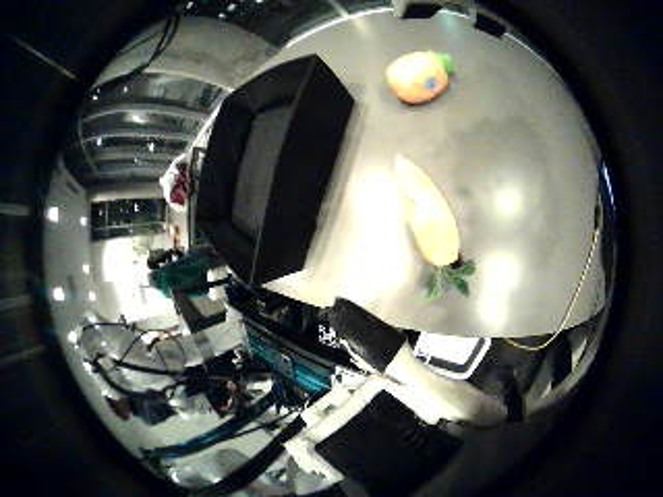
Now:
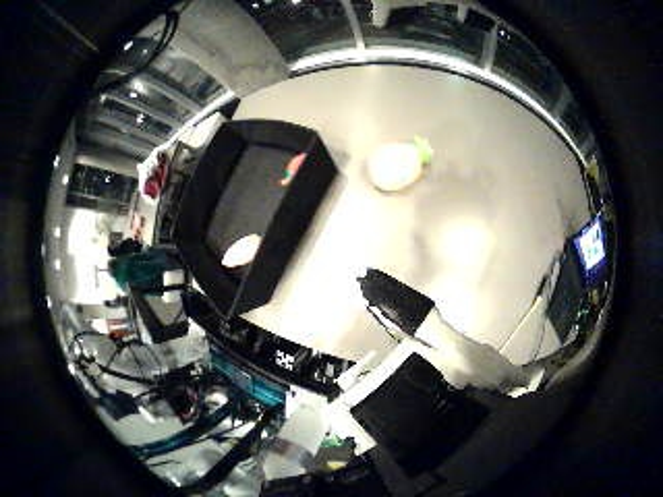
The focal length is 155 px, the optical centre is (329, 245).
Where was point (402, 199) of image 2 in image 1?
[435, 113]
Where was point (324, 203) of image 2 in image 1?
[347, 138]
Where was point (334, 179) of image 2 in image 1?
[353, 109]
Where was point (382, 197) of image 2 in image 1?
[412, 113]
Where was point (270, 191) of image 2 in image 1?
hidden
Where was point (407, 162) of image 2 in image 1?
[430, 66]
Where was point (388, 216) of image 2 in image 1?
[428, 133]
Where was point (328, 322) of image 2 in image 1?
[376, 281]
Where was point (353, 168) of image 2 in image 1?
[371, 93]
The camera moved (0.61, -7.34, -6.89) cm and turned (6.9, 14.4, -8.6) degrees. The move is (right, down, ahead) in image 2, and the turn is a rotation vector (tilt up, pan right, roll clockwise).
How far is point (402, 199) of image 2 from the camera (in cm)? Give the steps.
In image 1: (435, 113)
Lens distortion: too large to triangulate
Depth by eye ≈ 30.9 cm
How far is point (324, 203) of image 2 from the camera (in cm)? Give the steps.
In image 1: (347, 138)
Lens distortion: too large to triangulate
Depth by eye ≈ 36.2 cm
